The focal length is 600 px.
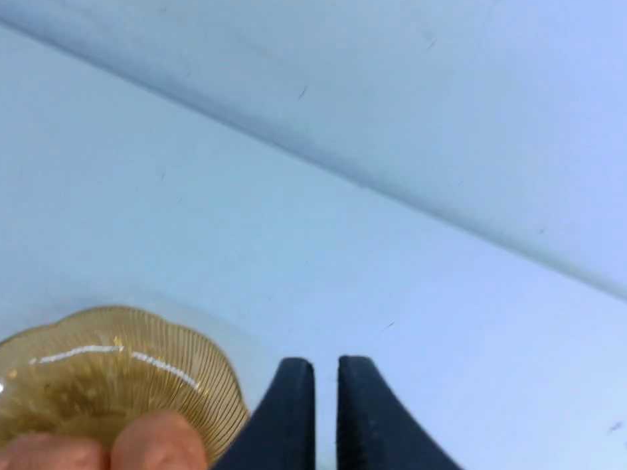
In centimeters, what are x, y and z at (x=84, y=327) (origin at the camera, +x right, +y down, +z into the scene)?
(-18.9, 7.7, 49.5)

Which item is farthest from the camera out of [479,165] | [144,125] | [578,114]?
[144,125]

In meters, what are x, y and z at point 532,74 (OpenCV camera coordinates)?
(0.158, -0.117, 0.442)

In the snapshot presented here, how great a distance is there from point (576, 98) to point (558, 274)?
0.194 metres

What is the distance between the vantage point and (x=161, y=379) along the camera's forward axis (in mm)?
495

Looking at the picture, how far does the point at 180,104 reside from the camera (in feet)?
2.266

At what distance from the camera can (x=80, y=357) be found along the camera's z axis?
0.495 metres

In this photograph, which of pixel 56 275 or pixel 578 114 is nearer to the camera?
pixel 578 114

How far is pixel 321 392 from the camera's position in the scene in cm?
50.3

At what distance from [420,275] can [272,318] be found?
14.5cm

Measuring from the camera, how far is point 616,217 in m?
0.499

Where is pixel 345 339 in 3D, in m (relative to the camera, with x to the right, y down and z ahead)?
(0.028, 0.092, 0.530)

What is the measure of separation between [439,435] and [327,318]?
135 millimetres

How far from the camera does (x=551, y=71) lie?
0.434 metres

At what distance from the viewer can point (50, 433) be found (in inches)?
18.79

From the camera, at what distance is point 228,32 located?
1.880 ft

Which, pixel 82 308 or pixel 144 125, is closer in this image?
pixel 82 308

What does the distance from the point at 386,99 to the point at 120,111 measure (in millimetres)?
322

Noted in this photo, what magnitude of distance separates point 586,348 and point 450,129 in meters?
0.226

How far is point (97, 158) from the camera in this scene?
0.646 m

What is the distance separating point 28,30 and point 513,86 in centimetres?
61.2

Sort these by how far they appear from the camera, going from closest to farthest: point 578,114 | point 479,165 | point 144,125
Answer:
1. point 578,114
2. point 479,165
3. point 144,125

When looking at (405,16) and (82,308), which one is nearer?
(405,16)
